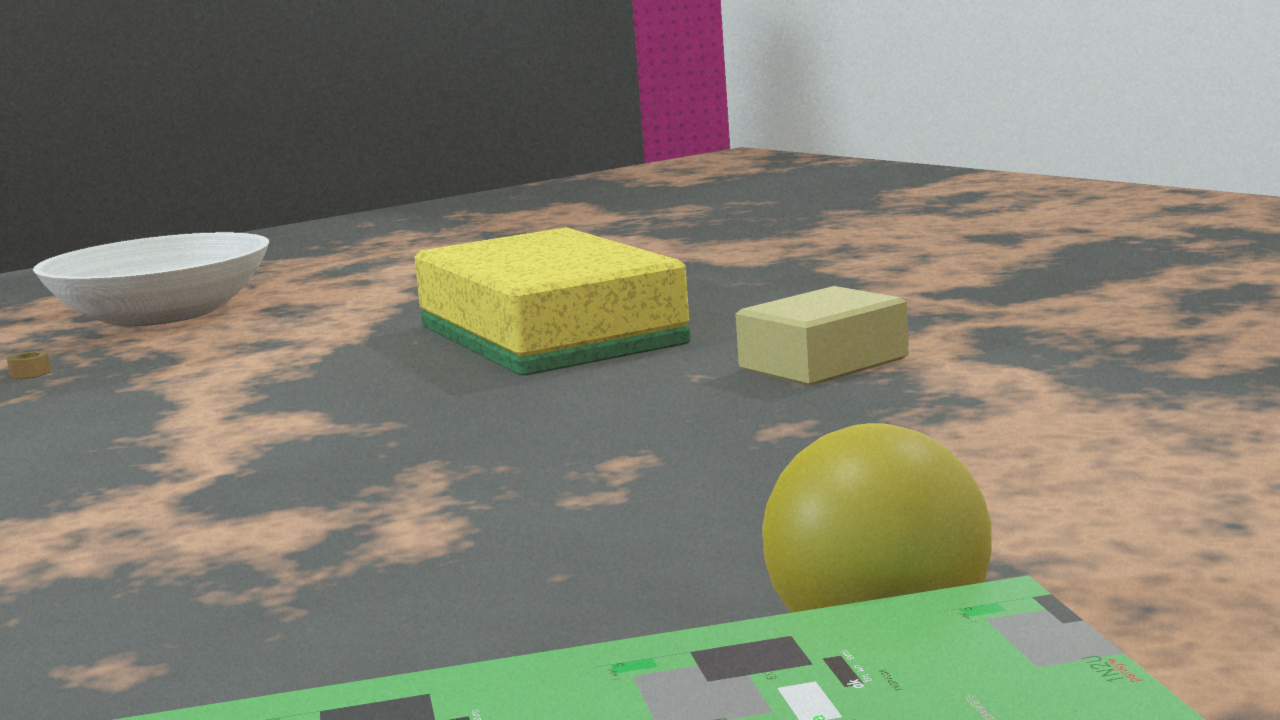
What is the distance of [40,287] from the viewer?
2.525 ft

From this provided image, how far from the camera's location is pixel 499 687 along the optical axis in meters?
0.270

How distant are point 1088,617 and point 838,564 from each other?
0.199 ft

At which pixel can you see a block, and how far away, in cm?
(822, 334), 50.3 cm

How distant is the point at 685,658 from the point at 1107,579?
11.2 centimetres

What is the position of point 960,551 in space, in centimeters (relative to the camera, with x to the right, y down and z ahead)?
(5.7, 3.4, 30.1)

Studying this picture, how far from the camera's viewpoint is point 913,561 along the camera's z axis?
0.298m

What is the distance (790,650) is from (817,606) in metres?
0.031

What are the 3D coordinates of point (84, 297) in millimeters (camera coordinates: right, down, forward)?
(-213, -24, 648)

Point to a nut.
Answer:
(28, 364)

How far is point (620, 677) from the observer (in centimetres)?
27.0

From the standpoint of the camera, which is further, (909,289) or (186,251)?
(186,251)

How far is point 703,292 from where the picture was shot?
2.123 feet

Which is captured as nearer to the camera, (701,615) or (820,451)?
(820,451)

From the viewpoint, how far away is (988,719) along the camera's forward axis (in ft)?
0.809

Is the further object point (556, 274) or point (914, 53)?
point (914, 53)

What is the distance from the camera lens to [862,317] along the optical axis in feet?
1.681

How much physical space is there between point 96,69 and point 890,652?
0.802 m

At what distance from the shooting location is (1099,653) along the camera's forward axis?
0.265 m
